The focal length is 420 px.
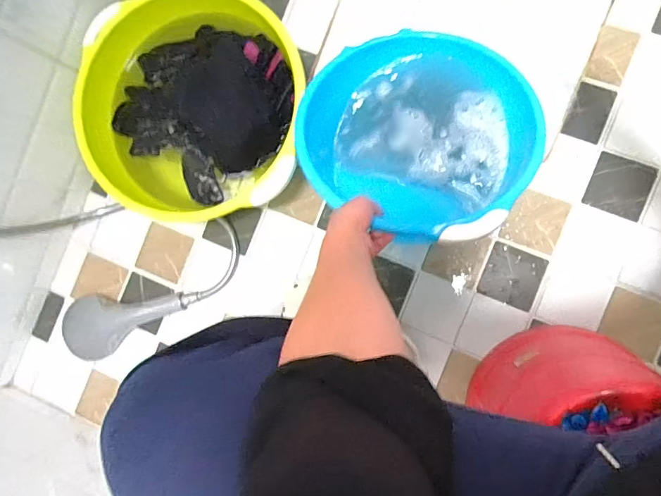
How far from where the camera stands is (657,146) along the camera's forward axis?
63.7 cm

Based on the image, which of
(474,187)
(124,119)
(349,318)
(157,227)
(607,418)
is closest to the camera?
(349,318)

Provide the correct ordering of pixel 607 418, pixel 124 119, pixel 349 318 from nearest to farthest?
pixel 349 318 < pixel 607 418 < pixel 124 119

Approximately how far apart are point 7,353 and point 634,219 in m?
1.129

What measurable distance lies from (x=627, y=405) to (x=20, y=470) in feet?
2.776

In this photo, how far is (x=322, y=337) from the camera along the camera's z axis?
27.5cm

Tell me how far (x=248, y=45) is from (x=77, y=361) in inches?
27.12

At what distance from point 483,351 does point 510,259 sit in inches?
6.38

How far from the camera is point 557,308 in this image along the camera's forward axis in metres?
0.667

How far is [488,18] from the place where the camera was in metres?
0.774

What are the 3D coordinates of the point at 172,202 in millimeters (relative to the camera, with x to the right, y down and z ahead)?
(-263, -76, 728)

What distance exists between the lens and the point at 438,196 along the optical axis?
0.658 meters

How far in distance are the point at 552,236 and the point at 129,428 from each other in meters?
0.645

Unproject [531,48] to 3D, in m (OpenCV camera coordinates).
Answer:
(0.366, -0.362, 0.730)

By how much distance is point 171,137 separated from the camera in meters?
0.717

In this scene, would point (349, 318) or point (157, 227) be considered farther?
point (157, 227)

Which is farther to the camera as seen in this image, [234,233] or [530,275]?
[234,233]

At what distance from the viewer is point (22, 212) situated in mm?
733

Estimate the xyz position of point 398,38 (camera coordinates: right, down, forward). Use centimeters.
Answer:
(10.7, -32.4, 64.0)

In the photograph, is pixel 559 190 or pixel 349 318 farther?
pixel 559 190

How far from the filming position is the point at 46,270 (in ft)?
2.729

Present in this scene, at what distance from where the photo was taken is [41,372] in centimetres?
82.9

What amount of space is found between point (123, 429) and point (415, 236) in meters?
0.510
